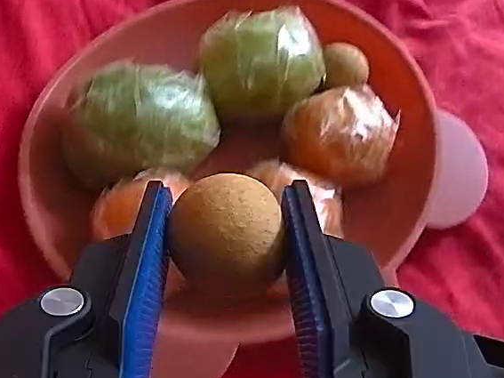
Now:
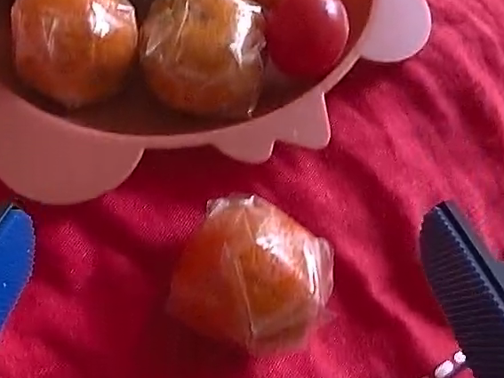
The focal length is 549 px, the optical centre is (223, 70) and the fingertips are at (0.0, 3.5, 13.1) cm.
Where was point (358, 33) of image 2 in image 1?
[423, 201]
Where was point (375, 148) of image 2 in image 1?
[438, 305]
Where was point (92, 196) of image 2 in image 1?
out of view
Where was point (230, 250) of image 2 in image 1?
out of view
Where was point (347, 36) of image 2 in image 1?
[413, 207]
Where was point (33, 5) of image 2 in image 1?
[117, 218]
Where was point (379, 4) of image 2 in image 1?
[441, 167]
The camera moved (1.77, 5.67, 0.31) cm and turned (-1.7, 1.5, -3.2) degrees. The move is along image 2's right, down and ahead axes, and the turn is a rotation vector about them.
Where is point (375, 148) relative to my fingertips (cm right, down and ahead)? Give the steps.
Match in image 1: (438, 305)
Lens distortion: too large to triangulate
Depth by eye ~ 17.1 cm
Right of the camera ~ 4.9 cm
Down from the camera ~ 2.5 cm
From the fingertips = (right, down, depth) - fingertips = (4.9, 2.5, 17.1) - (0.0, 3.5, 13.1) = (4.9, -1.0, 4.0) cm
Would the fingertips close on that exact spot? no
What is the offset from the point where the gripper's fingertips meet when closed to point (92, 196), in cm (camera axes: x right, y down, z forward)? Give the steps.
Match in image 1: out of view, so can't triangulate
Depth by eye ~ 14.2 cm
Right of the camera ~ -3.5 cm
Down from the camera ~ 3.4 cm
From the fingertips = (right, down, depth) - fingertips = (-3.5, 3.4, 14.2) - (0.0, 3.5, 13.1) = (-3.5, -0.1, 1.1) cm
Would the fingertips close on that exact spot? maybe
